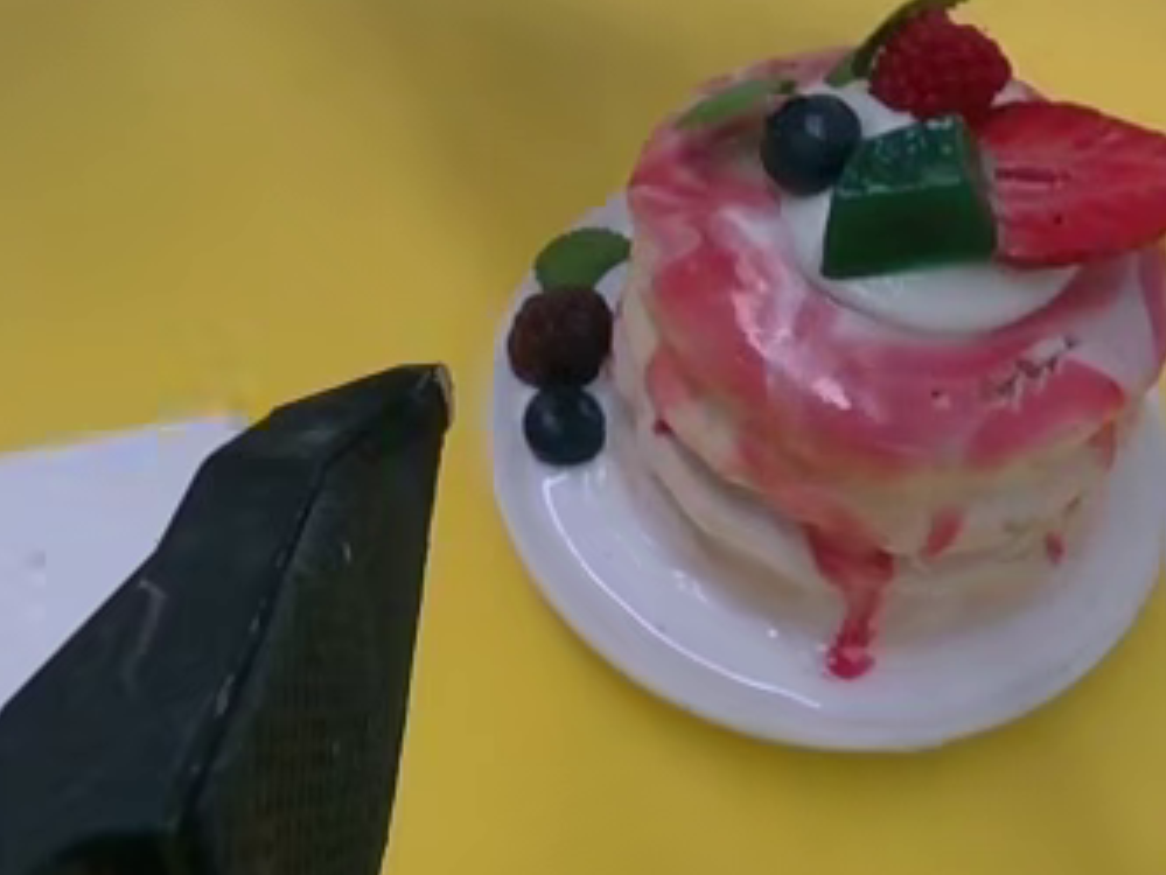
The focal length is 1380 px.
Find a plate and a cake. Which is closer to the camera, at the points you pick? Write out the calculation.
Plate: at (604, 544), depth: about 22.6 cm
Cake: at (884, 351), depth: about 18.5 cm
Compare the depths: 18.5 < 22.6
Closer to the camera: cake
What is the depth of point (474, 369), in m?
0.26
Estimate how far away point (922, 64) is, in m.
0.20
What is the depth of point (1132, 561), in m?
0.23
